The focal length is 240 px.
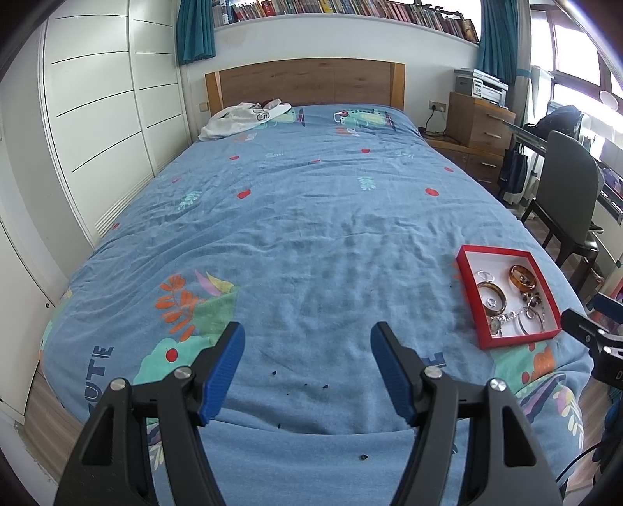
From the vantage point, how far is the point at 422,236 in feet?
1.530

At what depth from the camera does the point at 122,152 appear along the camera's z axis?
0.936 metres

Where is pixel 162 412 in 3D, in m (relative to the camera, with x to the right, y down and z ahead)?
(-0.045, 0.046, 0.053)

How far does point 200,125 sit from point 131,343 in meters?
2.043

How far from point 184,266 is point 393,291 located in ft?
1.299

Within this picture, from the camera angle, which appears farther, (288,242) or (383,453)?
(288,242)

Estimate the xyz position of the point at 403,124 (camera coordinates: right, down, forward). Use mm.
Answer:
(611, -881, 1261)

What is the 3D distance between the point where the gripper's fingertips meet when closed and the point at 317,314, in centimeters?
23.2

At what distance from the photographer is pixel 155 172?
1.300 meters

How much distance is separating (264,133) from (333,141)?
1.381 feet

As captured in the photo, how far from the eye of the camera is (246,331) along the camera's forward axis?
0.340 metres

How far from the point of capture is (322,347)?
0.318m

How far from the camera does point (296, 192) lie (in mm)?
614

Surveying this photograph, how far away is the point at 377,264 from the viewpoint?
41.6cm

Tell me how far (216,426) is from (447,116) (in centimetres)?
241.1

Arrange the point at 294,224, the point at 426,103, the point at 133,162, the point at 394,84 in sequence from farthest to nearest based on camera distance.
the point at 426,103
the point at 394,84
the point at 133,162
the point at 294,224

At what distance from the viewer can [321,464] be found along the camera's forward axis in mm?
200

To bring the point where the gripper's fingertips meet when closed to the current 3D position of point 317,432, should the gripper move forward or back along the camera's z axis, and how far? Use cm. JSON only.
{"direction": "forward", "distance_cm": 10.2}

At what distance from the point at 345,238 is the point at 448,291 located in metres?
0.226

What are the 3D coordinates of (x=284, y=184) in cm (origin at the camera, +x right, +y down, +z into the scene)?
(-6.8, -22.2, 65.6)

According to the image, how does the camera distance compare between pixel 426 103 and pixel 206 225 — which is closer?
pixel 206 225

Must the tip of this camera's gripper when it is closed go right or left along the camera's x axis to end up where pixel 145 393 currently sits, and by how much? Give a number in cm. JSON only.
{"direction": "left", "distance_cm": 5.9}

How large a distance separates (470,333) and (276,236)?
1.331ft

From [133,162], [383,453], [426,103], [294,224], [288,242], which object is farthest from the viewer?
[426,103]

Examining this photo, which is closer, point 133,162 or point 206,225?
point 206,225

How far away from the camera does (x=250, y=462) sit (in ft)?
0.655

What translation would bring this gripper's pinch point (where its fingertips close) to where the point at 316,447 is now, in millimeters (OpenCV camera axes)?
(9, 181, 87)
